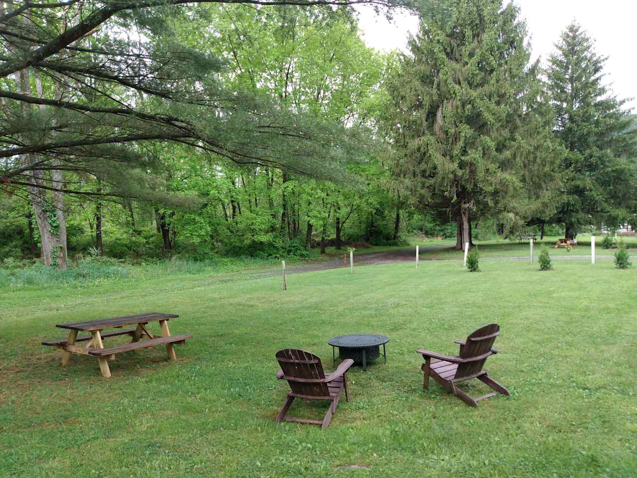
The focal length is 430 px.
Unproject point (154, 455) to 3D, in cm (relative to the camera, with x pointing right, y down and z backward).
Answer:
(-136, 180, -356)

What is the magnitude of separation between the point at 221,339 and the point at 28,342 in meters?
3.59

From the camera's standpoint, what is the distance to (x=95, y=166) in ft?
24.2

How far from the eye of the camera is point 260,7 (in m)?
6.43

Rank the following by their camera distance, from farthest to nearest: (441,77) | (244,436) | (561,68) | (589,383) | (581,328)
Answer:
(561,68), (441,77), (581,328), (589,383), (244,436)

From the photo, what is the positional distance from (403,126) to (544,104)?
396 inches

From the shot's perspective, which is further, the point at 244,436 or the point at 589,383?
the point at 589,383

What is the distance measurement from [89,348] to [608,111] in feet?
124

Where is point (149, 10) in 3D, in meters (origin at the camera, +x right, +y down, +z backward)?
(-2.01, -2.71, -5.07)

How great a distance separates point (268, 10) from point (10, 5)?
355 cm

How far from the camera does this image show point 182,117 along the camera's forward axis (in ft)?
18.9

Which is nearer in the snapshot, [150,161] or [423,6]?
[423,6]

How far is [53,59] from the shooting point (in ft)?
19.3

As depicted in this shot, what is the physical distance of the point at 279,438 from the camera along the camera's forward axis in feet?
12.6

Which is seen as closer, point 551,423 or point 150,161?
point 551,423

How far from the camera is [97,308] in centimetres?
1137

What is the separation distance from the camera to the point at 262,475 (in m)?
3.21

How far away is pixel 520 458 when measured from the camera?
3316 mm

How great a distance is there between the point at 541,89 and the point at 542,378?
28792mm

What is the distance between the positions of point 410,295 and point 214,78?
8.01m

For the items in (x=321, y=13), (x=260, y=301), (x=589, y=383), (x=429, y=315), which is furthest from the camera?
(x=260, y=301)

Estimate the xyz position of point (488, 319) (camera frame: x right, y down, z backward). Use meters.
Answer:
(3.39, 1.60, -8.55)

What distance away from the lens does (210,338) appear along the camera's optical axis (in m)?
7.89
